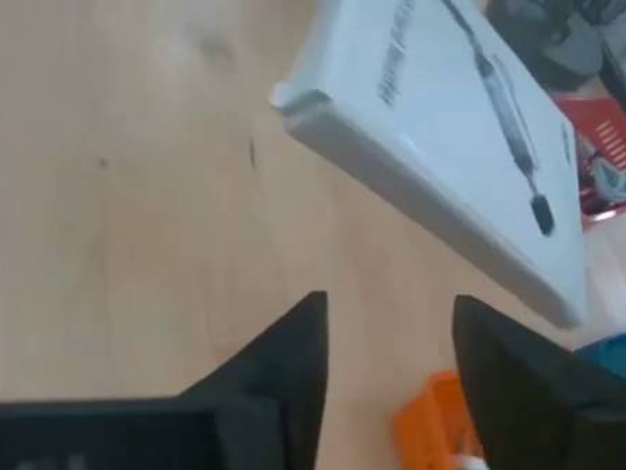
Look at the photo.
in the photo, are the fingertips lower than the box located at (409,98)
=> yes
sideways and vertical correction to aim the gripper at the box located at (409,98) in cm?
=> right 0.3, then up 5.2
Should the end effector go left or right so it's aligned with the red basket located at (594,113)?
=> right
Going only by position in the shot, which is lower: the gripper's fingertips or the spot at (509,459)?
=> the spot at (509,459)
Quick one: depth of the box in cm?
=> 10.3
